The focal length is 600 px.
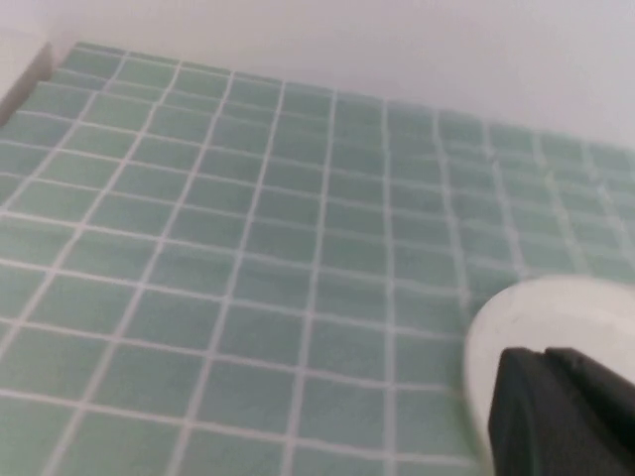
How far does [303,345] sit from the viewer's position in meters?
0.31

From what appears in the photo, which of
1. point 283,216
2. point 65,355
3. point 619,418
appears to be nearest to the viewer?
point 619,418

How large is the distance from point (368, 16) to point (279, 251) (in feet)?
0.76

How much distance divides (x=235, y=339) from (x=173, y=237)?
8.8 cm

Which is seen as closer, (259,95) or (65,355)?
(65,355)

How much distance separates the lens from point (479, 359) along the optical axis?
0.32 metres

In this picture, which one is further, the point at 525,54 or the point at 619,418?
the point at 525,54

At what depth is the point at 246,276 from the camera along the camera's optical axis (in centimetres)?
34.7

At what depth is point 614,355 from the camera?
348mm

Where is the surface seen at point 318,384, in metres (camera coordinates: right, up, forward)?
(0.004, -0.068, 0.294)

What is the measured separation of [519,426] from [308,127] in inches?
16.31

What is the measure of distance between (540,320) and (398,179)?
6.06 inches

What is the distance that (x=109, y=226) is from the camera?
1.175ft

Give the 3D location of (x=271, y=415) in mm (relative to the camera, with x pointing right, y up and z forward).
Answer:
(-18, -77, 275)

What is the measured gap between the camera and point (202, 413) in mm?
269

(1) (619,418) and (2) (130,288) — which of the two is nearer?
(1) (619,418)

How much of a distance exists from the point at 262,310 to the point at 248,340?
0.077 ft

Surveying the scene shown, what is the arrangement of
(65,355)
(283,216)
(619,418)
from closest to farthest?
(619,418) → (65,355) → (283,216)

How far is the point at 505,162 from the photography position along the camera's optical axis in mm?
502

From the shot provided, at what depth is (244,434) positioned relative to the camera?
0.867ft

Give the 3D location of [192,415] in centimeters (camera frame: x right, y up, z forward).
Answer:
(-5.2, -7.5, 26.8)

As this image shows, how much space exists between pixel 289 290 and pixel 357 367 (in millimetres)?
64

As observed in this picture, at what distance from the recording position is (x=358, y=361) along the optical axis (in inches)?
12.24
